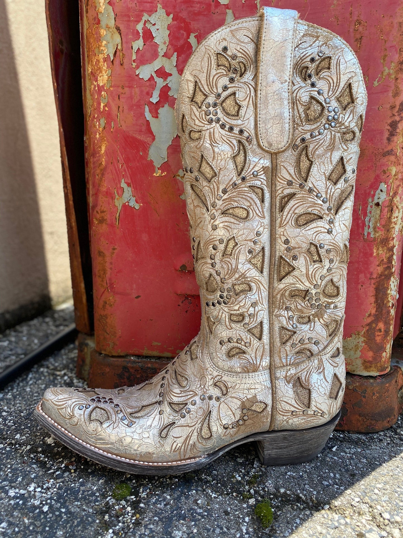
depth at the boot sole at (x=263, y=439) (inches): 20.6
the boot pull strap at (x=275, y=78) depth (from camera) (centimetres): 45.7
